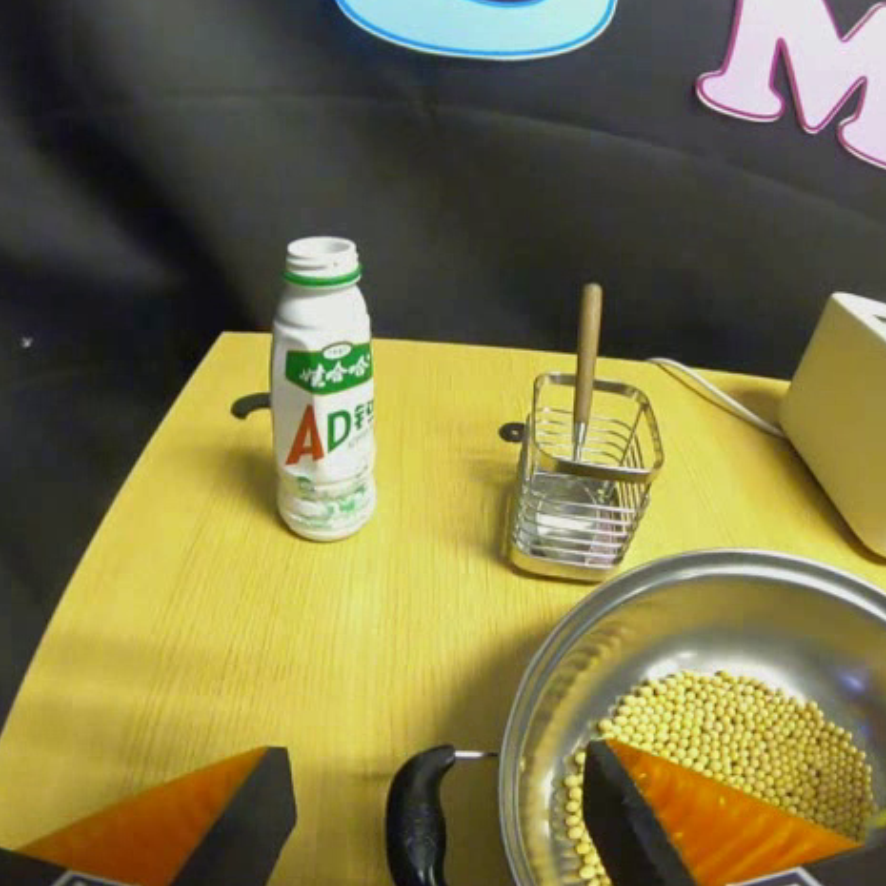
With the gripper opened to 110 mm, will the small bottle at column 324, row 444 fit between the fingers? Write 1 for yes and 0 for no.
1
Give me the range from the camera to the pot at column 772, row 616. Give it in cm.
29.5 cm.
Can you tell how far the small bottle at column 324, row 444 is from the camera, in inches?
I'd estimate 13.0 in.
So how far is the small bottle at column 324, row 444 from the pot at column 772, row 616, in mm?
About 273 mm, straight-line.
